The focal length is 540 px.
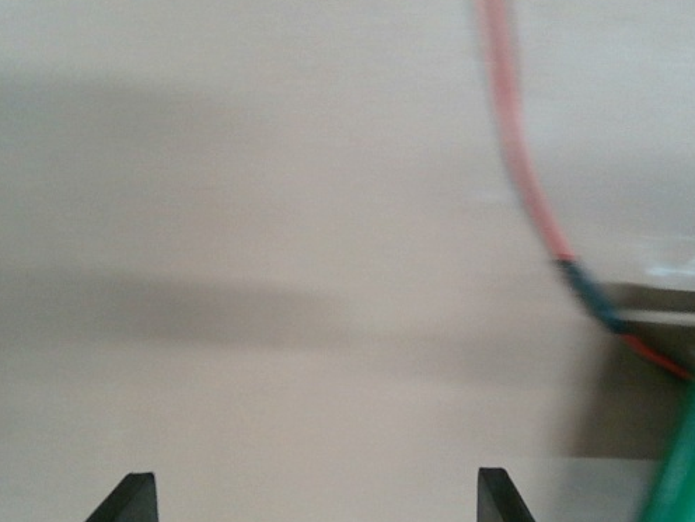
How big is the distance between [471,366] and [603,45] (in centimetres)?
17.5

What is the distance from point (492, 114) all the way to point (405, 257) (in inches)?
3.18

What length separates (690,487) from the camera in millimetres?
260

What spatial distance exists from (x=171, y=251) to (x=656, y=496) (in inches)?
10.77

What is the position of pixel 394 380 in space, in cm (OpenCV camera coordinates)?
(2.6, 6.7, 30.2)

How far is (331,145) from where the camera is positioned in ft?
0.841

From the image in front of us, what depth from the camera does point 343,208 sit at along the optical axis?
267 mm

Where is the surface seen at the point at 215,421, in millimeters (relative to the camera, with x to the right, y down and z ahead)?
(-73, 89, 300)

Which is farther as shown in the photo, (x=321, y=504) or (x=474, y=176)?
(x=321, y=504)

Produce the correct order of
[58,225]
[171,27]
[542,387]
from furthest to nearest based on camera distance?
[542,387] > [58,225] > [171,27]

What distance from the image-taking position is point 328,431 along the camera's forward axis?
309mm

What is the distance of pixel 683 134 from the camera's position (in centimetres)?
27.0

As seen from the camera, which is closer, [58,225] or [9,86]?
[9,86]

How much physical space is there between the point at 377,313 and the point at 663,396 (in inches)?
7.32

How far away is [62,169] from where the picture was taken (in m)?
0.249

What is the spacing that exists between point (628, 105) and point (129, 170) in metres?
0.240

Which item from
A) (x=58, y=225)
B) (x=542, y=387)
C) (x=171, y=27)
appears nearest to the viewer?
(x=171, y=27)

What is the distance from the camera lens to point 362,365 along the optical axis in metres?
0.297

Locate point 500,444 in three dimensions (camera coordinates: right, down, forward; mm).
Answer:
(93, 111, 323)

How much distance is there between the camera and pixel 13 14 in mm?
227

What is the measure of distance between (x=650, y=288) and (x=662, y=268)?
0.012 meters

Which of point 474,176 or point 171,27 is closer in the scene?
point 171,27

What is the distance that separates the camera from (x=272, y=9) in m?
0.235
